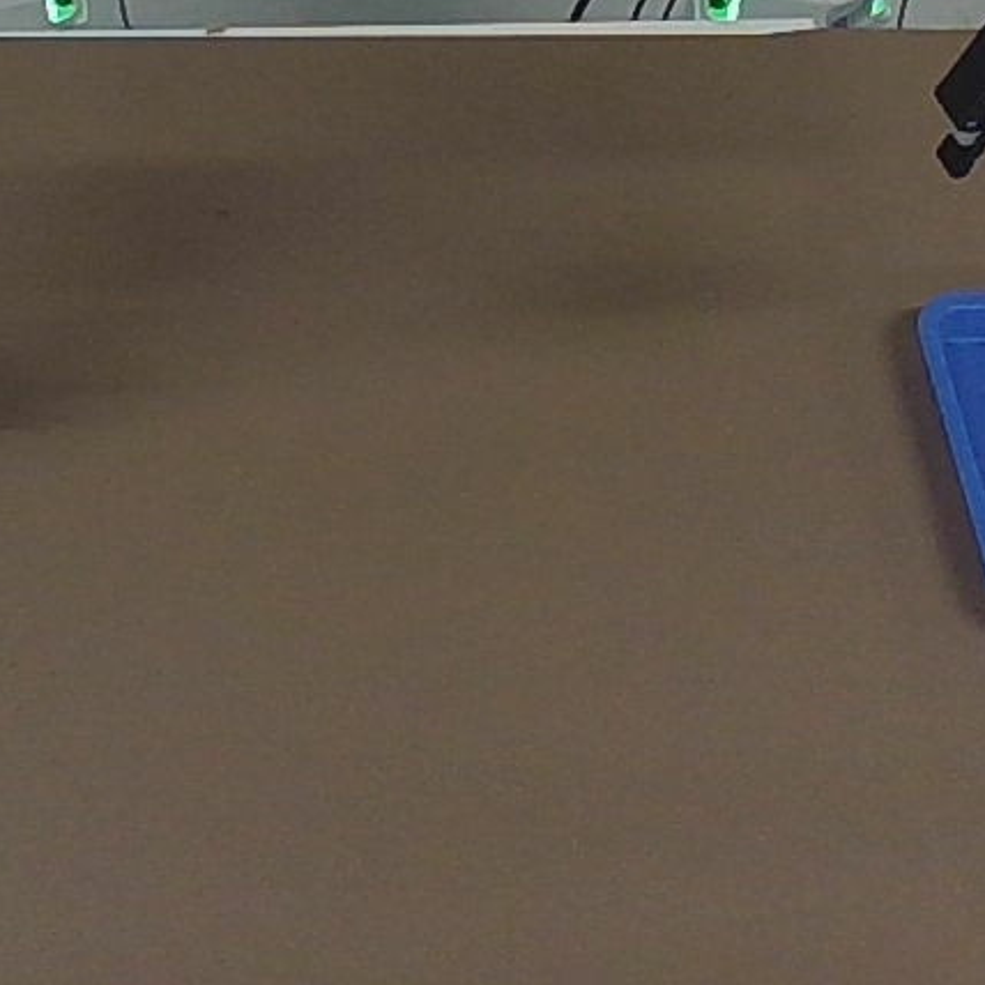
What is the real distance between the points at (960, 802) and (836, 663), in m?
0.107
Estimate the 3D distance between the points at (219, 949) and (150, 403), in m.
0.369
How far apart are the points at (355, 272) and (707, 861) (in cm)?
48.6
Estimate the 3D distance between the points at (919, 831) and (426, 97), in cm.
66.5
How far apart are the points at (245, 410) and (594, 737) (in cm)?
33.0
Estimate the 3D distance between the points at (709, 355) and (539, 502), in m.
0.179
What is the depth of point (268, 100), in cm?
119.9
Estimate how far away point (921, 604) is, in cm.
94.5
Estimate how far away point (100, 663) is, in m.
0.914
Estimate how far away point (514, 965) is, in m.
0.813
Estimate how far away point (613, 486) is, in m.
0.991
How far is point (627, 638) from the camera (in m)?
0.928
